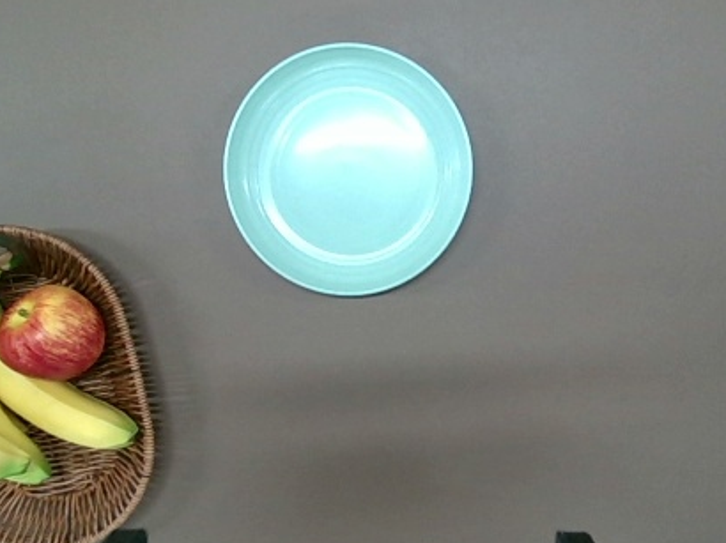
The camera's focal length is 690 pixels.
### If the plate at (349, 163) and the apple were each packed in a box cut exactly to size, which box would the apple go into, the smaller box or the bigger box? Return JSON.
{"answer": "the smaller box"}

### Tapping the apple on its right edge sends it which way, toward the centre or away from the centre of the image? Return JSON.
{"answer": "away from the centre"}

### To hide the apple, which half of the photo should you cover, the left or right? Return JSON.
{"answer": "left"}

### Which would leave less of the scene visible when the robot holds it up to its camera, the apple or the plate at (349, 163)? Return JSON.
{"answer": "the plate"}

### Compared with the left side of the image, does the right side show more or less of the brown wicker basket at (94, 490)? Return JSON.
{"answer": "less"}

